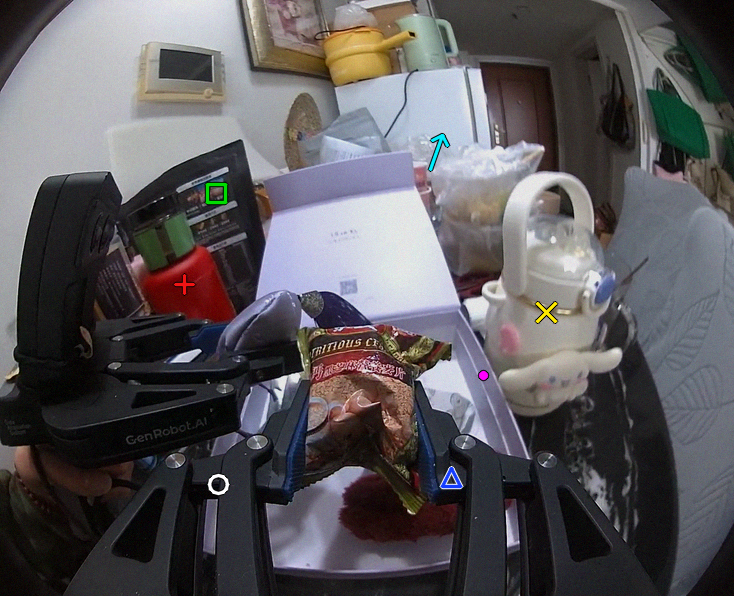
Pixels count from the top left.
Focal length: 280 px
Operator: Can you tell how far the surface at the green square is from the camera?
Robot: ~0.337 metres
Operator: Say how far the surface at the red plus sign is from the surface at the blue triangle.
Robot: ~0.316 metres
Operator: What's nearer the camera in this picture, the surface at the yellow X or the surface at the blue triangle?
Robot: the surface at the blue triangle
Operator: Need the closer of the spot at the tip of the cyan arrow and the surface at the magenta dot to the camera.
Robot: the surface at the magenta dot
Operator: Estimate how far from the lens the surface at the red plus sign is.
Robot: ~0.274 metres
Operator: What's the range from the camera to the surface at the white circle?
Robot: ~0.060 metres
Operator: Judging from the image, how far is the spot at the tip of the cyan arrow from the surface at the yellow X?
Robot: ~0.848 metres
